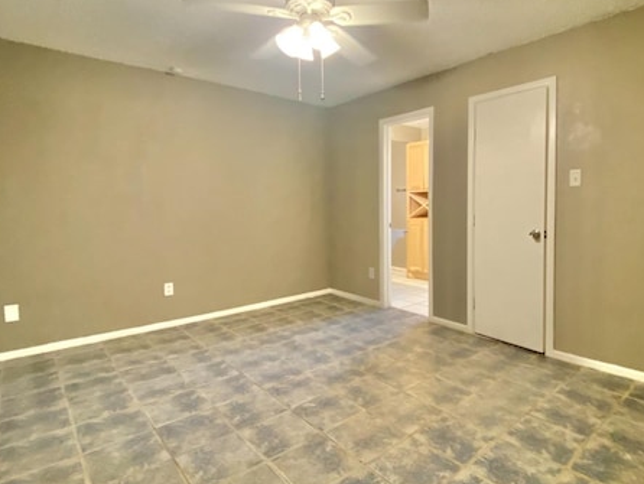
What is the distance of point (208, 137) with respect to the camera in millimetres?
3963

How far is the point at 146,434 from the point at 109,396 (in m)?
0.60

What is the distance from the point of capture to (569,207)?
2586mm

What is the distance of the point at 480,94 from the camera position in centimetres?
306

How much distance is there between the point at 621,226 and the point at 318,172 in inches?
130

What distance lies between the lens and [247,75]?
3658 millimetres

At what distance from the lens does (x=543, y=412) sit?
6.77ft

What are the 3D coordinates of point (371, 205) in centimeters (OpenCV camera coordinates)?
(61, -44, 432)

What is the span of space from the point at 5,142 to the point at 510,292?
13.7ft

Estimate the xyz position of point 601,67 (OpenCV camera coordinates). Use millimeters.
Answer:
(1940, -1215, 2331)

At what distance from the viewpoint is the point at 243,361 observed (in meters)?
2.99

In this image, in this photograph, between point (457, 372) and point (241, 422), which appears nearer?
point (241, 422)

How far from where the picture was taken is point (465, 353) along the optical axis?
2933mm

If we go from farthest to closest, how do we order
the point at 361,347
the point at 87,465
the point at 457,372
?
1. the point at 361,347
2. the point at 457,372
3. the point at 87,465

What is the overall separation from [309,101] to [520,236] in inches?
115

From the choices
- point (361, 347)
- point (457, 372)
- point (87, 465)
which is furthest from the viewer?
point (361, 347)

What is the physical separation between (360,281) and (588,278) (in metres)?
2.50

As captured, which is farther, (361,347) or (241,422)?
(361,347)

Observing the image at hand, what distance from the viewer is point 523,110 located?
2.77 m

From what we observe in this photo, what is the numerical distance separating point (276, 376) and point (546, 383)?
182cm

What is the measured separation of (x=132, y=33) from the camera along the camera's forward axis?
9.22 feet

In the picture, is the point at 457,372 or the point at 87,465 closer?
the point at 87,465

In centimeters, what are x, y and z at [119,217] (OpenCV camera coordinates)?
(-180, -24, 359)
